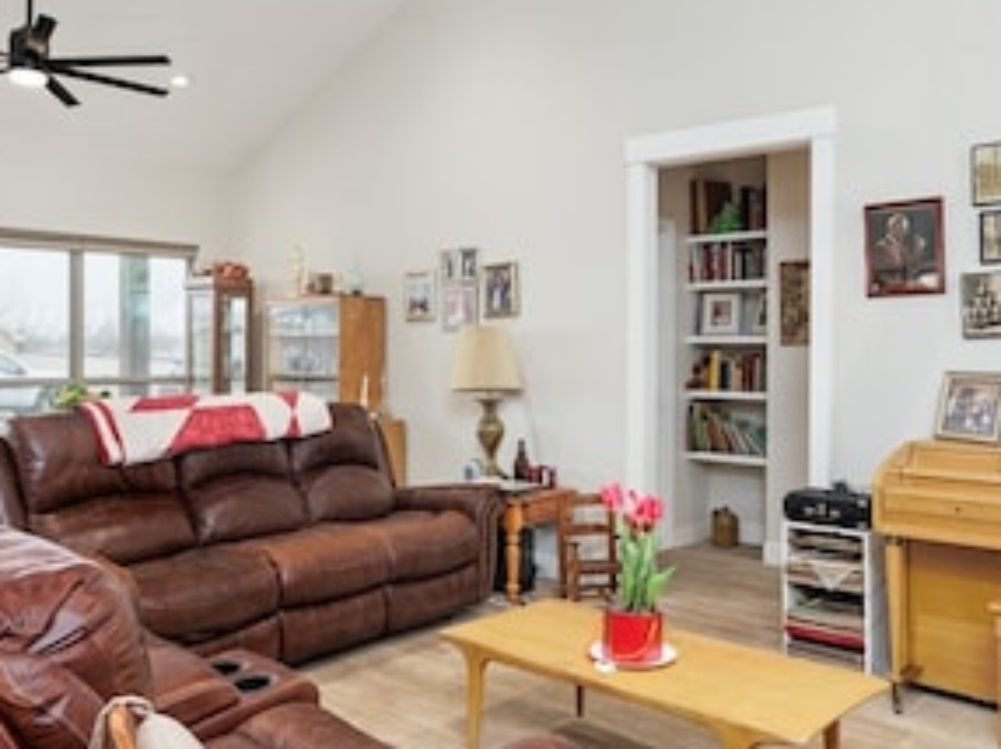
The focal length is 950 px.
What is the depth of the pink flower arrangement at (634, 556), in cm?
265.4
